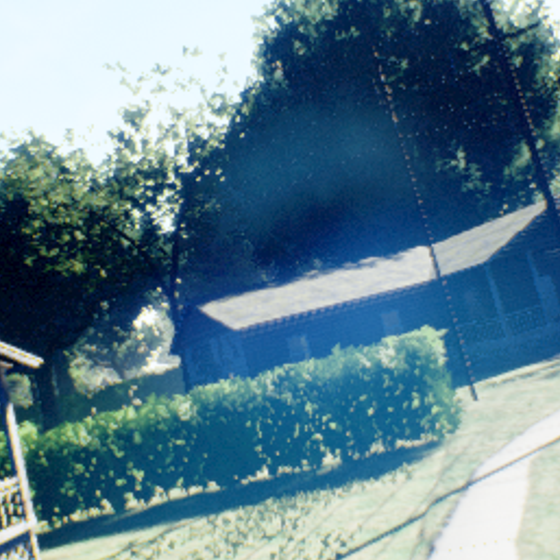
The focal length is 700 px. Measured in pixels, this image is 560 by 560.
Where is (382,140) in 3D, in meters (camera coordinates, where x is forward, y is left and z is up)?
(49.31, -7.47, 10.19)

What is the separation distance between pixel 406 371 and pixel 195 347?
21949mm

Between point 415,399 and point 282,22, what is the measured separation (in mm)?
48010

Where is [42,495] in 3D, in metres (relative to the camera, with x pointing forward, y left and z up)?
(20.93, 6.81, -6.14)

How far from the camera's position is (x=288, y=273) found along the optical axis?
52028 mm

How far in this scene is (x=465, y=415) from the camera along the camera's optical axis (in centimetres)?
1981

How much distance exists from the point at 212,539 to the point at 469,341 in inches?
826

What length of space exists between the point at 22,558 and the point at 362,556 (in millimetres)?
8534

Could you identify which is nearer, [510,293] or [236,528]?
[236,528]

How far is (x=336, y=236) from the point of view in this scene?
46.3 m

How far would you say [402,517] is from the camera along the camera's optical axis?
39.9 ft

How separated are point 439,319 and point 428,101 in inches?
854

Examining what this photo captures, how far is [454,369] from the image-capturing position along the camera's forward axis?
34.0m

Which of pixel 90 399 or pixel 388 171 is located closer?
pixel 388 171

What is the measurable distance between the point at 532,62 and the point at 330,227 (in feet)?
84.5

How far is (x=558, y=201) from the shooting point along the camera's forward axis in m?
32.4

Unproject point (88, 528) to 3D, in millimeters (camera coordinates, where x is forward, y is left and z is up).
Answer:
(19312, 5055, -6530)

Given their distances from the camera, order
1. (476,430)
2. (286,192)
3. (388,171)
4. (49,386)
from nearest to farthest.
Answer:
1. (476,430)
2. (388,171)
3. (286,192)
4. (49,386)

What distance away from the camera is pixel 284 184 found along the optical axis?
49.9m

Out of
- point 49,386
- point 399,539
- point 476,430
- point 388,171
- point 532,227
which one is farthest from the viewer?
point 49,386

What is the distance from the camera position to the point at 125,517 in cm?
1937

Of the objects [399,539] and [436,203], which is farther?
[436,203]

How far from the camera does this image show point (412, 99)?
169 feet
